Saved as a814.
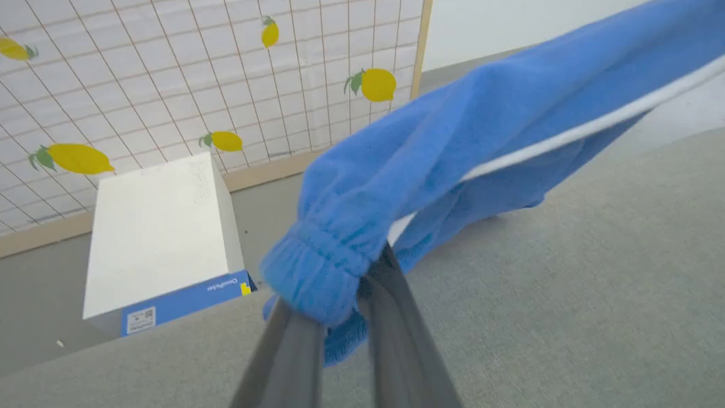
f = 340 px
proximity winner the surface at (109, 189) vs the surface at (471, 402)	The surface at (471, 402).
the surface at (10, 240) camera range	62.6 cm.
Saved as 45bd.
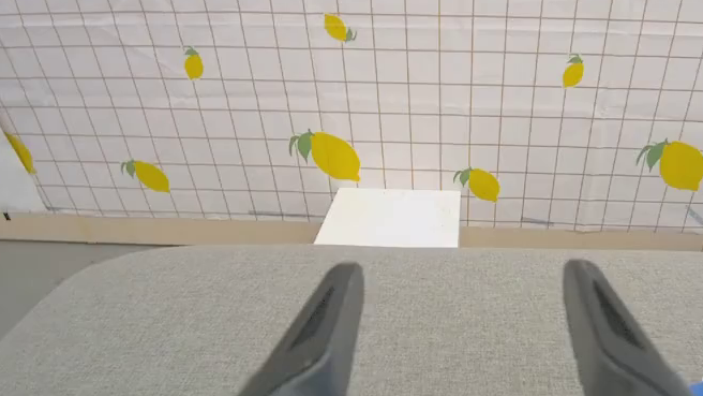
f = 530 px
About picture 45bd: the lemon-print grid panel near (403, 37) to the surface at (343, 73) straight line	11.2 cm.
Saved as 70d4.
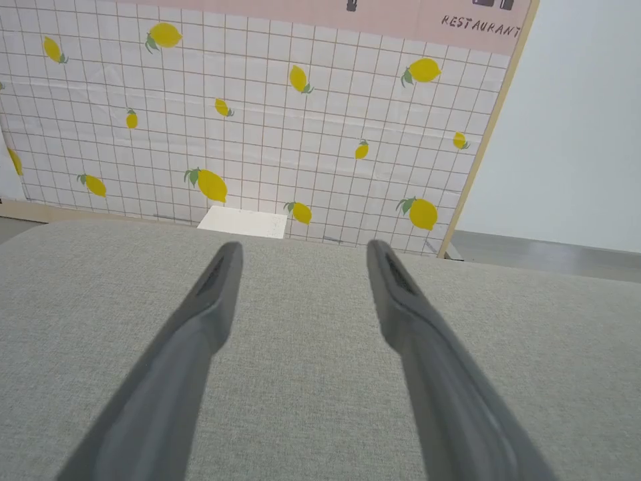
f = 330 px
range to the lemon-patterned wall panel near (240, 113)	78.1 cm.
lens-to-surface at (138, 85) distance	73.8 cm.
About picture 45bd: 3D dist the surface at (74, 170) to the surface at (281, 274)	77.6 cm.
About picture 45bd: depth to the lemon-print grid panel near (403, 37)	80.6 cm.
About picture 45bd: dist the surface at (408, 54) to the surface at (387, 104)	8.9 cm.
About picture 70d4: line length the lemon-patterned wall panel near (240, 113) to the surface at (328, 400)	72.4 cm.
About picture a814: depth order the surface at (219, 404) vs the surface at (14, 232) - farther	The surface at (14, 232).
